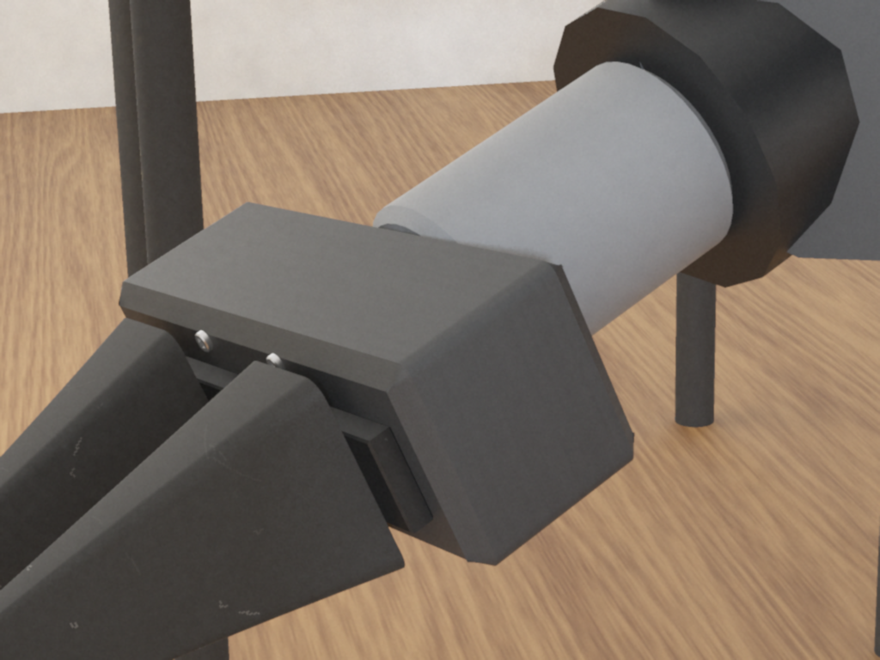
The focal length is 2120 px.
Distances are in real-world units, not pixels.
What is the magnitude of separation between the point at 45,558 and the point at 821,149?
20.1 centimetres

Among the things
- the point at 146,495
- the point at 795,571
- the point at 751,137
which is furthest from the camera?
the point at 795,571

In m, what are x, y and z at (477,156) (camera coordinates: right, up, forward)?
(0.009, 0.040, 0.485)

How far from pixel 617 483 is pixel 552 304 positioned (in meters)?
0.996

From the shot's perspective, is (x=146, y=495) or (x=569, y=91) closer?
(x=146, y=495)

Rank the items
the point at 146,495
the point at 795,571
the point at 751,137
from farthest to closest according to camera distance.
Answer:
the point at 795,571 > the point at 751,137 > the point at 146,495

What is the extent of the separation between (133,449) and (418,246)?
0.079 metres

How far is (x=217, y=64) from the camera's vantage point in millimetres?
2656

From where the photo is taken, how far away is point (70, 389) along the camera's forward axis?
0.477 meters

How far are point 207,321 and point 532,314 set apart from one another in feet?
0.292

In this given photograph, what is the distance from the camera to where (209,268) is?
1.628 ft

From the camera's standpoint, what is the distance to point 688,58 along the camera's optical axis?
1.592ft

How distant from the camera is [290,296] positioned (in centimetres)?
46.0

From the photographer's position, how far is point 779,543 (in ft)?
4.283

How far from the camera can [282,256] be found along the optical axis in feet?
1.587

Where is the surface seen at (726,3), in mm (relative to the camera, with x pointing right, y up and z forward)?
(67, 76, 492)

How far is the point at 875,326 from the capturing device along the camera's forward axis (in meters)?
1.716

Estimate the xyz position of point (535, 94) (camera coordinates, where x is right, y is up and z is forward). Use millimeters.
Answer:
(120, 295, 2653)

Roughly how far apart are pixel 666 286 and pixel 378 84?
946mm

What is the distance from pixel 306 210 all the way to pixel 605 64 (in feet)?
5.333

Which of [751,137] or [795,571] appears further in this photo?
[795,571]

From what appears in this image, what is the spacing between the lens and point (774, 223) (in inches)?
19.49
